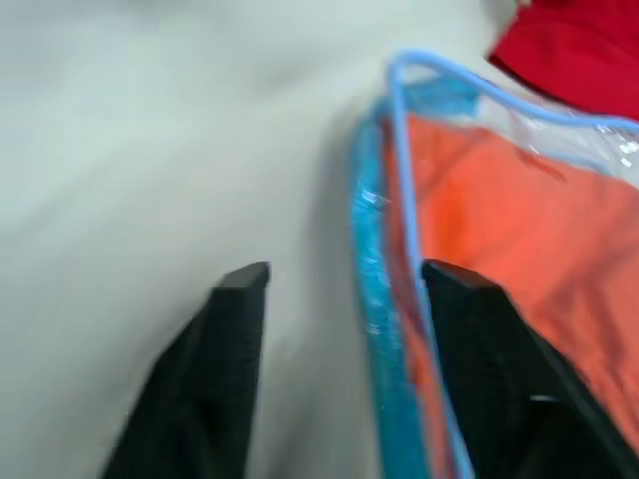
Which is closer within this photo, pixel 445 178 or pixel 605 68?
pixel 445 178

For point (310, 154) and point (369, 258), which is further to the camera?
point (310, 154)

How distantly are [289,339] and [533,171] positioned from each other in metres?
0.143

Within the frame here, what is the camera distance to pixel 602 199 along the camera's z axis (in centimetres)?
20.1

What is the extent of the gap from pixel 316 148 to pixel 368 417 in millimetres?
120

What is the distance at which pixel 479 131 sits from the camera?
0.183 metres

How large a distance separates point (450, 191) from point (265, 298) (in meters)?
0.097

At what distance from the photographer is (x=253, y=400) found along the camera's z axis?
0.081m

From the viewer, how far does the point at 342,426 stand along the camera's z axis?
119mm

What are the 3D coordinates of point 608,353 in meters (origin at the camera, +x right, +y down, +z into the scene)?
(0.115, 0.045, 0.152)

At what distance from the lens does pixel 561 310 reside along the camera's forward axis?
16.0 centimetres

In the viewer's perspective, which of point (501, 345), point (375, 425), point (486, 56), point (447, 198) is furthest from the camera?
point (486, 56)

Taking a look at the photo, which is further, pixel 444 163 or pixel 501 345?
pixel 444 163

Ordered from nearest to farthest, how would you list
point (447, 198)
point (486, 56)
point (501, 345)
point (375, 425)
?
point (501, 345) < point (375, 425) < point (447, 198) < point (486, 56)

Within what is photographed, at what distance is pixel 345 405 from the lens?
0.406ft

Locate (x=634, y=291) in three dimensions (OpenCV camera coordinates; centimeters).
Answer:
(14.1, 2.3, 17.1)

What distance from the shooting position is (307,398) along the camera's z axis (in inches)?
4.74

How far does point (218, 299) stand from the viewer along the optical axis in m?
0.075

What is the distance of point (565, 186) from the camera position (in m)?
0.193

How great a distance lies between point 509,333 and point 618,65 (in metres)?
0.362

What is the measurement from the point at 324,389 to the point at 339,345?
0.016 metres

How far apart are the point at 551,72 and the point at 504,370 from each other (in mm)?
318

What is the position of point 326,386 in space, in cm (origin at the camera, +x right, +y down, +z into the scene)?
(0.4, 4.7, 12.5)
